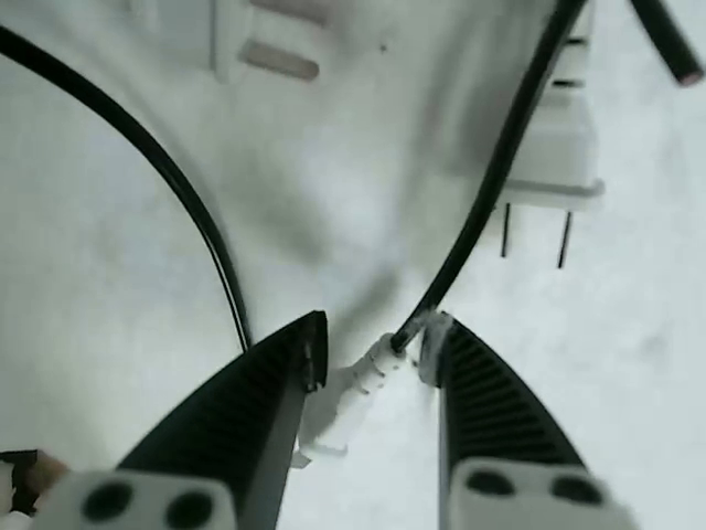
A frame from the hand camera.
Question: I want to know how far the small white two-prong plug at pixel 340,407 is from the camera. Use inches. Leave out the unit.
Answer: 5.0

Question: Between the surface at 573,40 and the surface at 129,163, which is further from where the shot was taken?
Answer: surface at 129,163

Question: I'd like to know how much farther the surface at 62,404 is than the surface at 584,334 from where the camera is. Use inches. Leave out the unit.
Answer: 0.8

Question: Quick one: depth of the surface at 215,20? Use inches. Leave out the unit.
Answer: 4.1

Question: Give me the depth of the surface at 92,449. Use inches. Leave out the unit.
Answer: 6.6

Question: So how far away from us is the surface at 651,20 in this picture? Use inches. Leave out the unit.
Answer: 3.5

